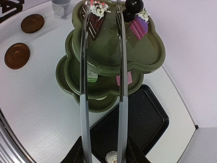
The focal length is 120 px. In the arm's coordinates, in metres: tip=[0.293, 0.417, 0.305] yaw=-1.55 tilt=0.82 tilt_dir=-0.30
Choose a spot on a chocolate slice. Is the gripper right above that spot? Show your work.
Chocolate slice: pixel (94, 17)
Where the gripper would land: (75, 123)
Offset right in the image ≈ -0.005 m, ignoring height (the point only appears right of the landing spot because of the viewpoint)
Offset up in the image ≈ 0.175 m
Image right, in the arm's axes = (cos(yaw), sin(yaw)) = (cos(-1.55), sin(-1.55)) = (0.021, -1.000)
Image up, in the arm's axes = (-sin(yaw), cos(yaw)) = (1.000, 0.021)
Move = offset right · image right + offset up · image up = -0.005 · (0.021, -1.000) + 0.175 · (1.000, 0.021) = (0.175, 0.009) m
Target = tip + move = (0.293, 0.417) + (0.175, 0.009) = (0.468, 0.426) m
Length of the move = √(0.175² + 0.009²) = 0.175 m
Lined up (within 0.02 m)? 0.175 ≥ 0.02, so no
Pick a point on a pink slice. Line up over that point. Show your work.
Pink slice: pixel (139, 25)
Where the gripper would land: (75, 123)
Offset right in the image ≈ 0.079 m
Offset up in the image ≈ 0.181 m
Image right, in the arm's axes = (cos(yaw), sin(yaw)) = (cos(-1.55), sin(-1.55)) = (0.021, -1.000)
Image up, in the arm's axes = (-sin(yaw), cos(yaw)) = (1.000, 0.021)
Move = offset right · image right + offset up · image up = 0.079 · (0.021, -1.000) + 0.181 · (1.000, 0.021) = (0.183, -0.075) m
Target = tip + move = (0.293, 0.417) + (0.183, -0.075) = (0.476, 0.342) m
Length of the move = √(0.183² + (-0.075)²) = 0.198 m
Lined up already (within 0.02 m)? 0.198 ≥ 0.02, so no
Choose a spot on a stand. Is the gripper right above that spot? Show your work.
Stand: pixel (149, 54)
Where the gripper would land: (75, 123)
Offset right in the image ≈ 0.107 m
Offset up in the image ≈ 0.134 m
Image right, in the arm's axes = (cos(yaw), sin(yaw)) = (cos(-1.55), sin(-1.55)) = (0.021, -1.000)
Image up, in the arm's axes = (-sin(yaw), cos(yaw)) = (1.000, 0.021)
Move = offset right · image right + offset up · image up = 0.107 · (0.021, -1.000) + 0.134 · (1.000, 0.021) = (0.136, -0.104) m
Target = tip + move = (0.293, 0.417) + (0.136, -0.104) = (0.429, 0.313) m
Length of the move = √(0.136² + (-0.104)²) = 0.171 m
Lined up (within 0.02 m)? 0.171 ≥ 0.02, so no
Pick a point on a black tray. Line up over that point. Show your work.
Black tray: pixel (149, 119)
Where the gripper would land: (75, 123)
Offset right in the image ≈ 0.304 m
Offset up in the image ≈ 0.007 m
Image right, in the arm's axes = (cos(yaw), sin(yaw)) = (cos(-1.55), sin(-1.55)) = (0.021, -1.000)
Image up, in the arm's axes = (-sin(yaw), cos(yaw)) = (1.000, 0.021)
Move = offset right · image right + offset up · image up = 0.304 · (0.021, -1.000) + 0.007 · (1.000, 0.021) = (0.013, -0.304) m
Target = tip + move = (0.293, 0.417) + (0.013, -0.304) = (0.306, 0.113) m
Length of the move = √(0.013² + (-0.304)²) = 0.304 m
Lined up already (within 0.02 m)? 0.304 ≥ 0.02, so no
